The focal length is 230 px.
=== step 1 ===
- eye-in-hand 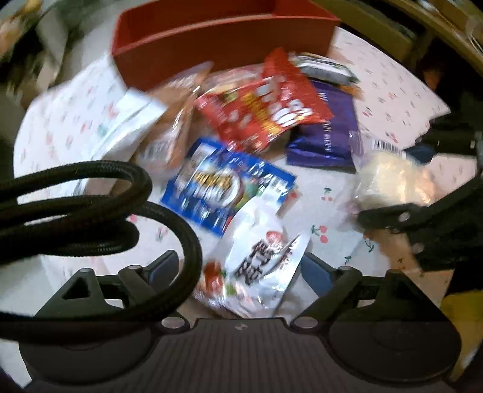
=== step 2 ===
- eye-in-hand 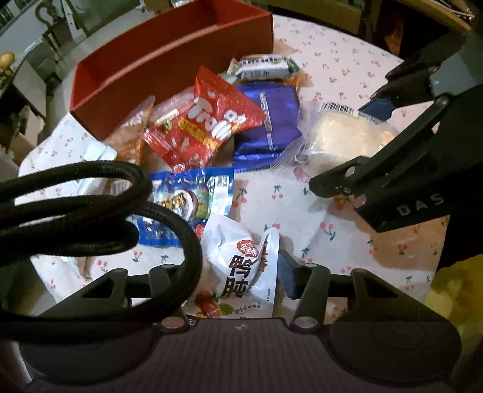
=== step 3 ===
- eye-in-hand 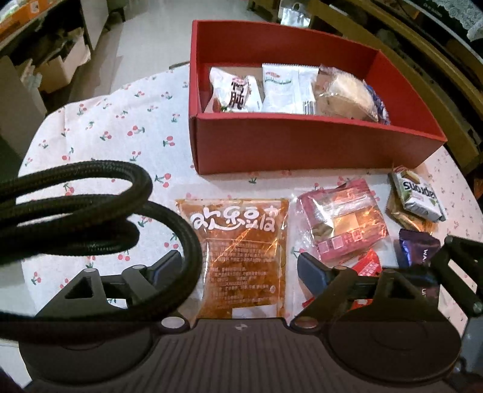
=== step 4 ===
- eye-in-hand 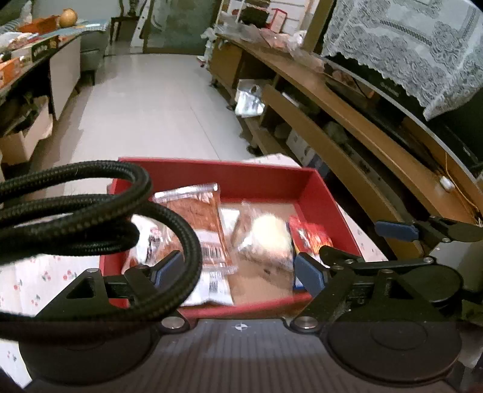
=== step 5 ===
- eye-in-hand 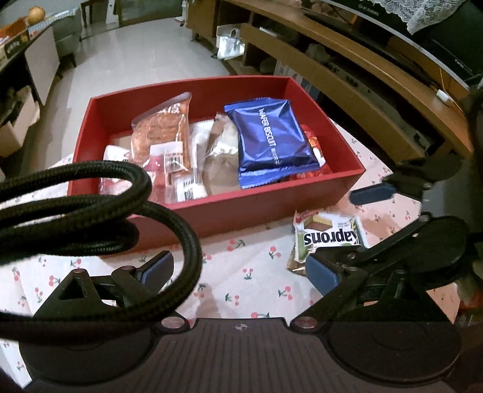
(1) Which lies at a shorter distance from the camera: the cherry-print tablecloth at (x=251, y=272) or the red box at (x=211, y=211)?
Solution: Pretty sure it's the red box.
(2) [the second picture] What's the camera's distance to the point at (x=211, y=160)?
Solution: It's about 19.4 cm away.
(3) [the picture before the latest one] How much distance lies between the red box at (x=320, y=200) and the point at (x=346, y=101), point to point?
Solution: Around 44.0 cm.
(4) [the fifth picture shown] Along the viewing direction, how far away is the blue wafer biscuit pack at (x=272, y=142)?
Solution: 21.3 cm.
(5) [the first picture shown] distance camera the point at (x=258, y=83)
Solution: Roughly 16.1 cm.
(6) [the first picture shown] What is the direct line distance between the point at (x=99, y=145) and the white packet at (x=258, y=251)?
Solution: Just about 14.9 cm.
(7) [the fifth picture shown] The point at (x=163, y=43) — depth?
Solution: The depth is 115.5 cm.
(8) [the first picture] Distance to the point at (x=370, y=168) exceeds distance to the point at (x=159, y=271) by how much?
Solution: The point at (x=370, y=168) is farther by 3.4 cm.
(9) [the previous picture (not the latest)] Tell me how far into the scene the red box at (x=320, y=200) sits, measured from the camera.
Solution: Estimated at 31.4 cm.
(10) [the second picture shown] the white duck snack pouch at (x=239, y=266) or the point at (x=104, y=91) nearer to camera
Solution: The white duck snack pouch at (x=239, y=266).
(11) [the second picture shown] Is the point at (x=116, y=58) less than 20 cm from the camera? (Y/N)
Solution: N
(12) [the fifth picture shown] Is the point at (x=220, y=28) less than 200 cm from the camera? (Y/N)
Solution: Y
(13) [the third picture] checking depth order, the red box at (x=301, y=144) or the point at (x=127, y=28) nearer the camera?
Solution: The red box at (x=301, y=144), I think.
